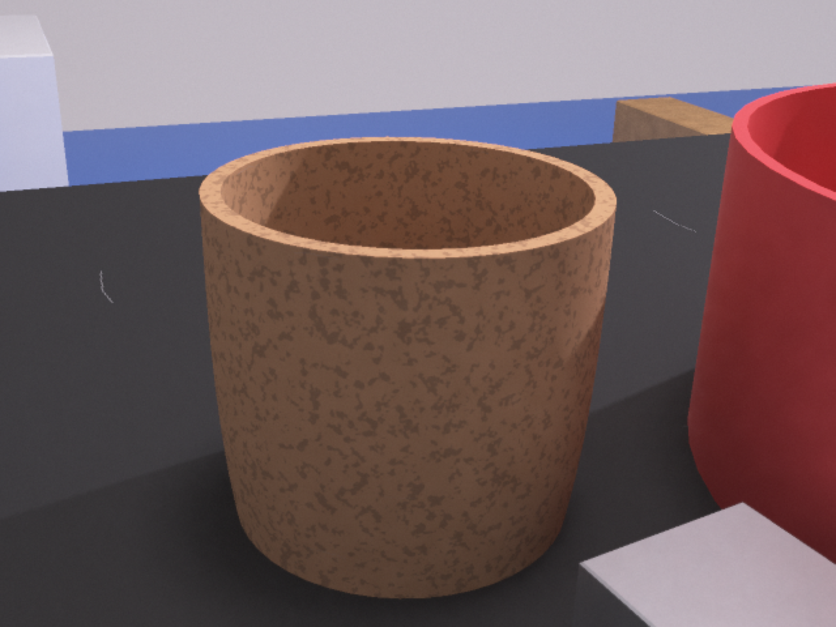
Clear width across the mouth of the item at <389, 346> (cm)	8.7 cm
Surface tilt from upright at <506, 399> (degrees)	1°
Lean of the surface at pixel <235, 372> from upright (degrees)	2°
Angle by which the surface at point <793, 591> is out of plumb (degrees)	90°
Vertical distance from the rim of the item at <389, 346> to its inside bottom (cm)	7.6 cm
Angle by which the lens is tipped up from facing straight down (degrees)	66°
